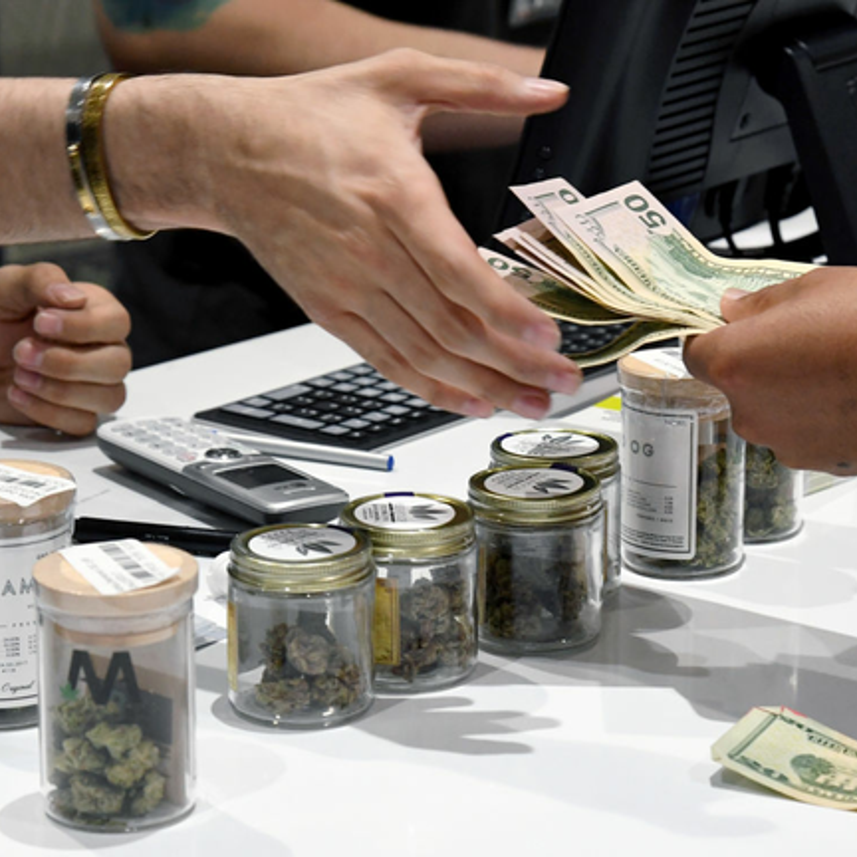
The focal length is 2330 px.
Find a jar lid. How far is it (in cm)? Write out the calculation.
Pixel: (120, 606)
Opposite edges: (36, 592), (199, 582)
Size in pixels = sqrt((199 - 36)**2 + (592 - 582)**2) = 163 px
Physical size ~ 6.2 cm
Depth = focal length * physical size / size in pixels = 2330 * 6.2 / 163 = 88.6 cm
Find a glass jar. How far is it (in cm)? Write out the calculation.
Pixel: (118, 685)
Opposite edges: (118, 542), (118, 830)
Size in pixels = 830 - 542 = 288 px
Physical size ~ 11.0 cm
Depth = focal length * physical size / size in pixels = 2330 * 11.0 / 288 = 89.0 cm
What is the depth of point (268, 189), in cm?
105.5
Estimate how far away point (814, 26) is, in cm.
135.9
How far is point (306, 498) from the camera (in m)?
1.17
